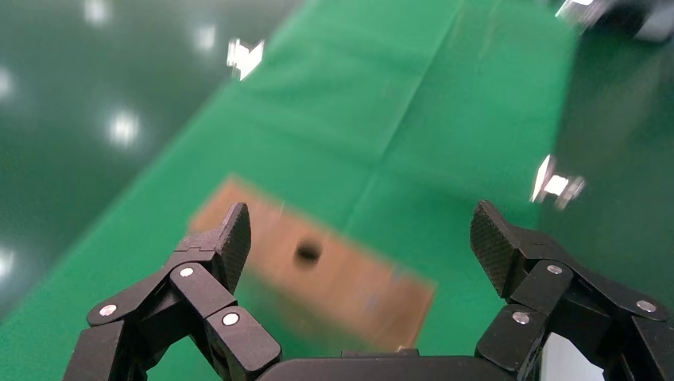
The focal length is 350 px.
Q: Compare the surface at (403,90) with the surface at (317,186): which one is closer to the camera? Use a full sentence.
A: Of the surface at (317,186) and the surface at (403,90), the one nearer the lens is the surface at (317,186).
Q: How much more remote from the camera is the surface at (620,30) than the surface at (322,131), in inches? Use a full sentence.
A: The front-to-back separation from the surface at (322,131) back to the surface at (620,30) is 6.2 in.
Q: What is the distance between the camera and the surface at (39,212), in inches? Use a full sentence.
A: Relative to the camera, the surface at (39,212) sits at a depth of 17.0 in.
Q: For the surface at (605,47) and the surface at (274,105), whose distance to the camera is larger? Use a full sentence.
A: Checking the surface at (605,47) against the surface at (274,105), the farther from the camera turns out to be the surface at (605,47).
